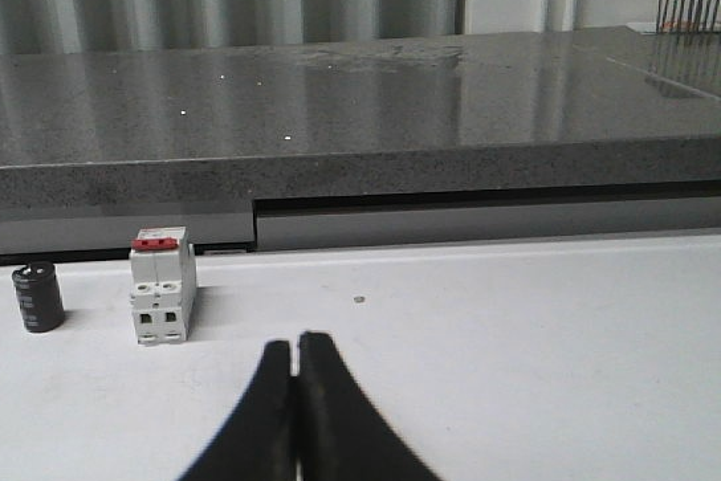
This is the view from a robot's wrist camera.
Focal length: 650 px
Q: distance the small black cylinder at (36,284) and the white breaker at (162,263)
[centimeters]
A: 9.8
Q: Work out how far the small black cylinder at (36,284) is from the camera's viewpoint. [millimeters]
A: 476
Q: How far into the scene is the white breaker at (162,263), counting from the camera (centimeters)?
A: 45.7
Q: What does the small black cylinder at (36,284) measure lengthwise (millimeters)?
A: 50
